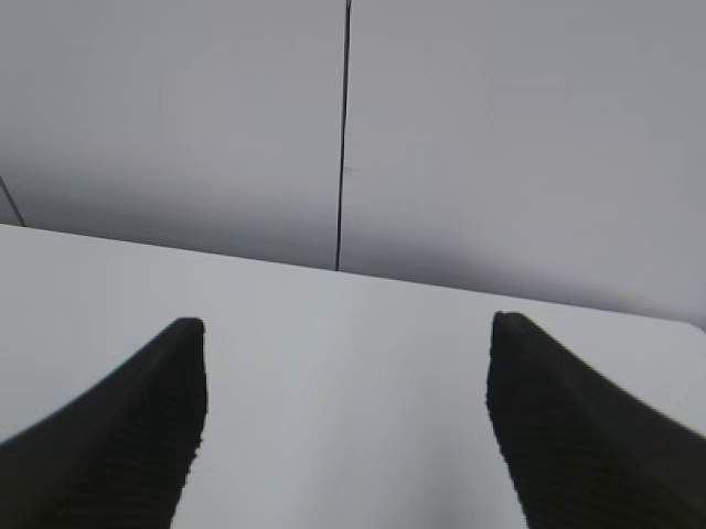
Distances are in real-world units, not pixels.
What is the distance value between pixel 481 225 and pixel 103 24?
1.333 ft

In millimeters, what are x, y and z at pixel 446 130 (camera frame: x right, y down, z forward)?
(84, -106, 504)

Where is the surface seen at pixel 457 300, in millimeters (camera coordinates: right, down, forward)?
(95, 52, 504)

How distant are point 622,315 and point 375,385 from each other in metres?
0.244

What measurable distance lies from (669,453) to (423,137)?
46.3 cm

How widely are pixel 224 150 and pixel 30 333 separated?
245 mm

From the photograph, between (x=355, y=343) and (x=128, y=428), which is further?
(x=355, y=343)

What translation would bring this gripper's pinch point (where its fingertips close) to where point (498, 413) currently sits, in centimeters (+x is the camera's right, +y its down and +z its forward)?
(3.1, 1.1, -0.5)

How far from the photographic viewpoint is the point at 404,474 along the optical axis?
1.298 ft

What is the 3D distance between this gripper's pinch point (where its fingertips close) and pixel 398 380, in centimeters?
33.8

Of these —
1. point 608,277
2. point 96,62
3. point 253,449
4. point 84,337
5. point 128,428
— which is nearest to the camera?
point 128,428

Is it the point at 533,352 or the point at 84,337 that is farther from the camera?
the point at 84,337

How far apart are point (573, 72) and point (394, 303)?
248 mm

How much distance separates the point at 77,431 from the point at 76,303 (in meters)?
0.453

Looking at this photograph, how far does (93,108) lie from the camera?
1.817ft

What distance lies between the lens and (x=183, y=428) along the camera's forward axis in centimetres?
10.5

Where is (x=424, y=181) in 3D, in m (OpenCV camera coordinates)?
(0.069, -0.064, 0.545)

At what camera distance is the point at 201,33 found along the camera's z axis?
1.577 feet

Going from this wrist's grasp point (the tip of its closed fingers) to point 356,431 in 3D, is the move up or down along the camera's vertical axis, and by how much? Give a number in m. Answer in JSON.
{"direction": "down", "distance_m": 0.118}

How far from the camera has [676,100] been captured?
17.69 inches

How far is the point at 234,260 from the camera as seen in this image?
1.712ft

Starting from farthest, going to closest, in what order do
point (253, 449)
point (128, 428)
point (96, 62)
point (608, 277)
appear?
point (608, 277)
point (96, 62)
point (253, 449)
point (128, 428)

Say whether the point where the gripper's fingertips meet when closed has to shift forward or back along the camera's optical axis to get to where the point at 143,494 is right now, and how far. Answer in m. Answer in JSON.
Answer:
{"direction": "back", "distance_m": 0.033}

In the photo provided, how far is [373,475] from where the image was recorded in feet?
1.292

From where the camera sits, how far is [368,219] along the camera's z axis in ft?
1.936

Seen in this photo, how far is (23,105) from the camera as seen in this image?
1.855 ft

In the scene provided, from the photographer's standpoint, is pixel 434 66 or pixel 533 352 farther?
pixel 434 66
